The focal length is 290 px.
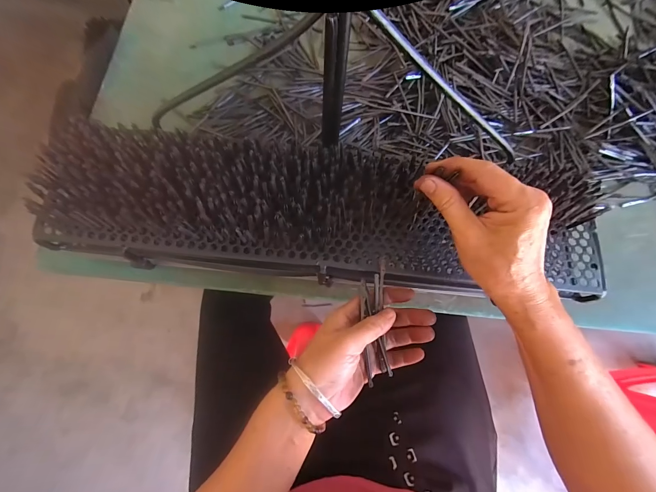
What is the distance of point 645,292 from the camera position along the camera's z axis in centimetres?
39.3

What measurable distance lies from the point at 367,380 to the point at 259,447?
0.108 m

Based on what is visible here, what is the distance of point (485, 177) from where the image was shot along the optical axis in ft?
0.689

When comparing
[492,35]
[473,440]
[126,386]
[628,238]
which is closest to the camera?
[473,440]

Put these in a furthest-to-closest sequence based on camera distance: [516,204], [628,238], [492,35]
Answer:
1. [492,35]
2. [628,238]
3. [516,204]

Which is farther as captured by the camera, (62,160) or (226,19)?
(226,19)

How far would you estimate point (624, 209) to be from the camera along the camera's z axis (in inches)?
16.85

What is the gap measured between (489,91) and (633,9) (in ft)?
1.254

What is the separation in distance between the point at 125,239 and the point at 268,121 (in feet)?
0.854

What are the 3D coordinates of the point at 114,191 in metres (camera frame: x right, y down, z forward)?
(-0.209, -0.053, 0.283)

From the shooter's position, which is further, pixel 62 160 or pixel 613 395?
pixel 62 160

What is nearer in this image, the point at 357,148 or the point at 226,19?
the point at 357,148

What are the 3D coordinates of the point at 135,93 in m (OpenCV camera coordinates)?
(-0.307, -0.242, 0.461)

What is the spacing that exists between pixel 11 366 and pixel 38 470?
13.15 inches

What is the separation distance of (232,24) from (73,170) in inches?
15.01

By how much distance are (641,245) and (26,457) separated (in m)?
1.552

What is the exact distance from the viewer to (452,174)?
0.740ft

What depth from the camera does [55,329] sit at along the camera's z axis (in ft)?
3.312

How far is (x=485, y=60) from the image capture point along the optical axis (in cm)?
45.4

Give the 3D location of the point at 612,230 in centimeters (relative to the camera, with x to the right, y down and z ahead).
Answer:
(41.4, -2.3, 42.1)

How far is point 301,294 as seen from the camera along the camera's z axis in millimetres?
377

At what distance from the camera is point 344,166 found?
30.1cm

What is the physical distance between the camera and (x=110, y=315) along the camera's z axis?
926 millimetres
